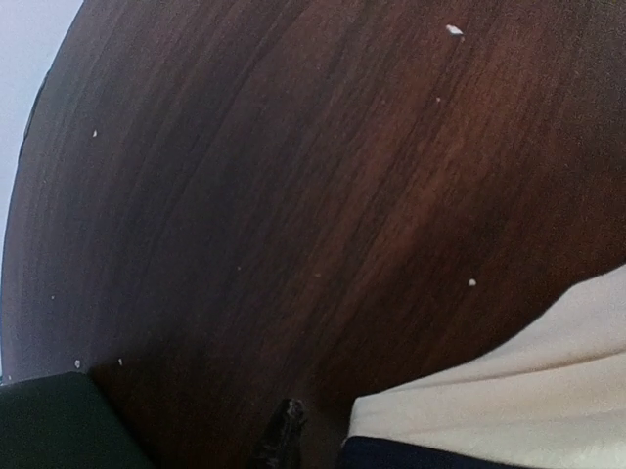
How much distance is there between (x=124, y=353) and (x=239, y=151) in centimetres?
11.4

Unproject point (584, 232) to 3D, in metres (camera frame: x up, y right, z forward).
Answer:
(0.003, 0.075, 0.074)

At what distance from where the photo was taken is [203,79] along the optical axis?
0.118 metres

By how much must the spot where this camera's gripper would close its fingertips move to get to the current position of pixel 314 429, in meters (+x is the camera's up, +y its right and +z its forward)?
(-0.012, -0.004, 0.010)

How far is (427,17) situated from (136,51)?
0.477 ft

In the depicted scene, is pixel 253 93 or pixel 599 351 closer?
pixel 599 351

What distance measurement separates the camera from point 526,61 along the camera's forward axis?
7.7 cm

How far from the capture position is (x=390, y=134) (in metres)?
0.093

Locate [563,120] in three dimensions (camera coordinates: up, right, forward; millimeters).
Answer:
(36, 71, 74)

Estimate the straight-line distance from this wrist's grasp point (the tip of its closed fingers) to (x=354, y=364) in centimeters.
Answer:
1.8

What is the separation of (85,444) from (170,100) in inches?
6.55

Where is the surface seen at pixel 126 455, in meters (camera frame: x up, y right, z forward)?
(-0.106, -0.098, 0.122)

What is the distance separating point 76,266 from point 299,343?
0.143m

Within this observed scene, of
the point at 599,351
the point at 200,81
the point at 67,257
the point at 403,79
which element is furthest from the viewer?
the point at 67,257

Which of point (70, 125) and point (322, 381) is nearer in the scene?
point (322, 381)

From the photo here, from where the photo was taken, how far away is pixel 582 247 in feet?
0.242

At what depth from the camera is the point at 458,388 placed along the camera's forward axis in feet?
0.273

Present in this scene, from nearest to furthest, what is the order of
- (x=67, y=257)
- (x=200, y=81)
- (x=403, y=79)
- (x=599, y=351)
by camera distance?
(x=599, y=351) → (x=403, y=79) → (x=200, y=81) → (x=67, y=257)

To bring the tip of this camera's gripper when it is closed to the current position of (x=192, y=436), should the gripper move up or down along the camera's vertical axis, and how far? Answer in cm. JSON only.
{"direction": "down", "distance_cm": 3.4}

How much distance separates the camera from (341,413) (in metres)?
0.100

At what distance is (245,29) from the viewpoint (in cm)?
11.2

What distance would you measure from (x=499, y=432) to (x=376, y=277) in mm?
57

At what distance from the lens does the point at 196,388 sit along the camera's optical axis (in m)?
0.121

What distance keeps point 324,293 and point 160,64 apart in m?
0.130

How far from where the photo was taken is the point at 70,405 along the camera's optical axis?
0.120m

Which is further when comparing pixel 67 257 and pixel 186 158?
pixel 67 257

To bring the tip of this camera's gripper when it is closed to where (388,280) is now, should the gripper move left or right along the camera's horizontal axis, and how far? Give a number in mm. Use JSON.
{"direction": "right", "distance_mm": 18}
